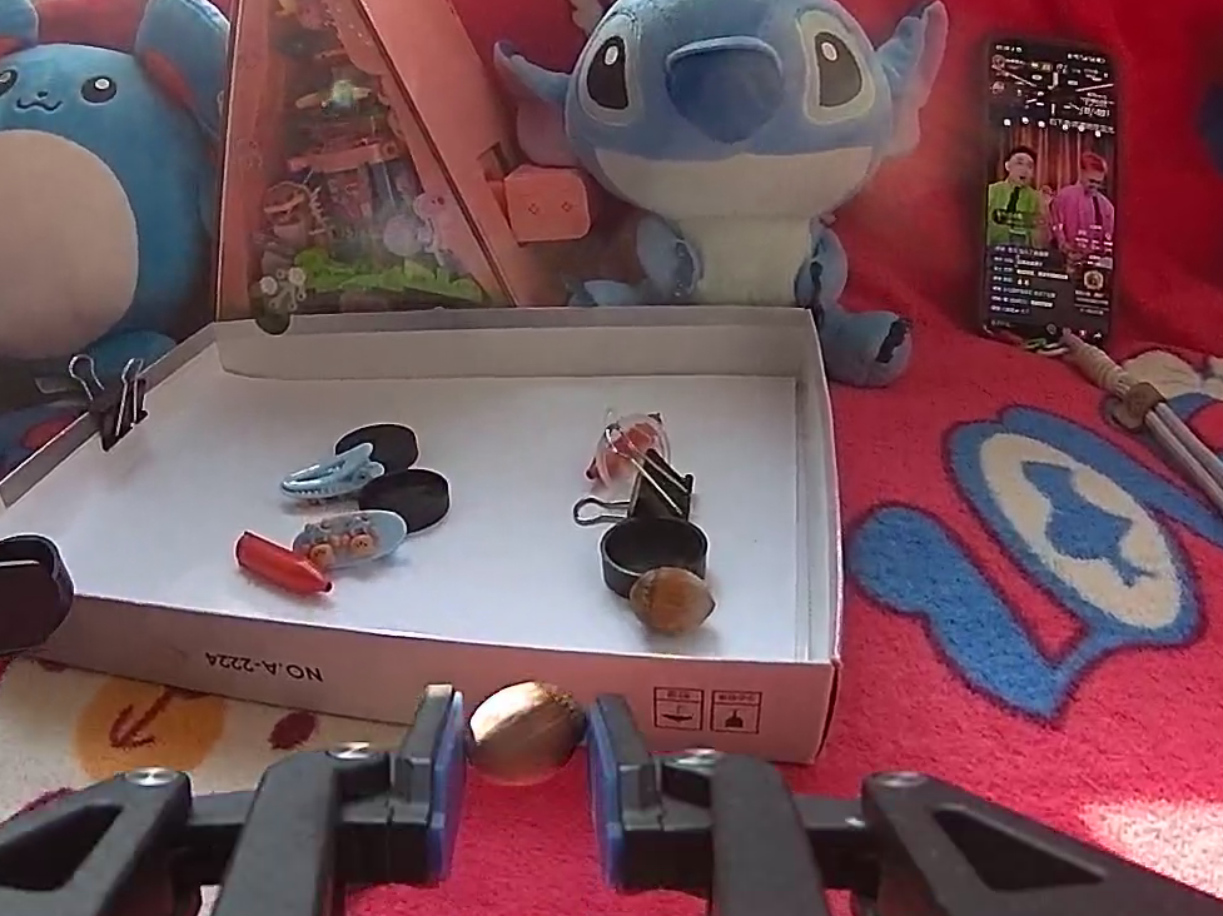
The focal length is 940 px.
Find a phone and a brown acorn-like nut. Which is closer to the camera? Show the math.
Phone: at (1052, 99), depth ≈ 39.1 cm
Brown acorn-like nut: at (670, 596), depth ≈ 25.9 cm
Compare the depths: 25.9 < 39.1
Closer to the camera: brown acorn-like nut
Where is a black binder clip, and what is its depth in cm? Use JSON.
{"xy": [113, 404], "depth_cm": 37.6}
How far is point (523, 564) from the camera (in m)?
0.30
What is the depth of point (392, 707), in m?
0.24
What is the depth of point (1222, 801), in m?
0.18
